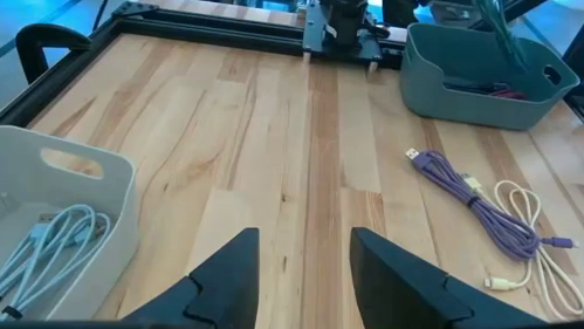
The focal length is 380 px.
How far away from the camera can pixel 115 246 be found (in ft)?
0.87

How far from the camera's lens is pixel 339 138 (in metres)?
0.47

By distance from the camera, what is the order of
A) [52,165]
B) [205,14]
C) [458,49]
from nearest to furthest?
[52,165], [458,49], [205,14]

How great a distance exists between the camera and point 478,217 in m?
0.40

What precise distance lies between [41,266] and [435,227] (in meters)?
0.35

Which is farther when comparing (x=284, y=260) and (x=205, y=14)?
(x=205, y=14)

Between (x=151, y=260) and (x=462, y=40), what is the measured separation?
534 mm

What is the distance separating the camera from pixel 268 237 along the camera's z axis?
1.134ft

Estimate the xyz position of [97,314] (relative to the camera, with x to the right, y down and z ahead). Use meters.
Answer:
(-0.145, 0.111, 0.268)

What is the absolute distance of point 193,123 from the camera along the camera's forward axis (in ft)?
1.52

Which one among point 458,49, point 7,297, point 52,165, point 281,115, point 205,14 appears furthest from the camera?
point 205,14

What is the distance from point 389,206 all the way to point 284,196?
108 mm

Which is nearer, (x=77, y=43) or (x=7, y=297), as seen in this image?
(x=7, y=297)

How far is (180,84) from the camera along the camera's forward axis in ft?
1.73

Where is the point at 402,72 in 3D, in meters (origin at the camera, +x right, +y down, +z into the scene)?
(0.158, -0.133, 0.563)

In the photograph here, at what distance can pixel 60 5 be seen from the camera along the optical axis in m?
2.93

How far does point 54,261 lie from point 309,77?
0.42m

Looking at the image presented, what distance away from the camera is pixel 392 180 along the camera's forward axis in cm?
42.6

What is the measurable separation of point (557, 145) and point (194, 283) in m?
0.59

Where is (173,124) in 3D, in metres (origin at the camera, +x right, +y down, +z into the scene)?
(-0.144, -0.048, 0.456)

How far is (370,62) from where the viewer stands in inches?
24.12

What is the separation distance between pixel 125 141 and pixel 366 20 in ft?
1.38

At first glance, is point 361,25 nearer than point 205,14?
Yes
